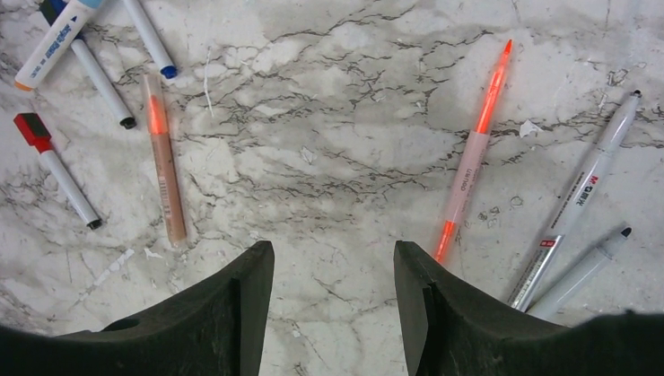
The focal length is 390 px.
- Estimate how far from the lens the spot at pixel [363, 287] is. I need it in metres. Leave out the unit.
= 0.240
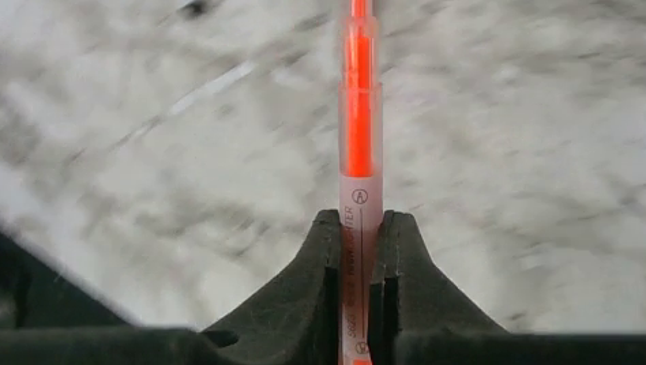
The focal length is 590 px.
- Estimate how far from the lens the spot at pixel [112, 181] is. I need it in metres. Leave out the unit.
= 0.340
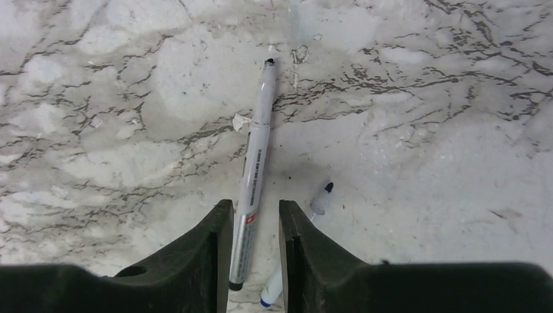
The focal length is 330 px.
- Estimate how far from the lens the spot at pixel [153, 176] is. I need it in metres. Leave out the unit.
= 0.182
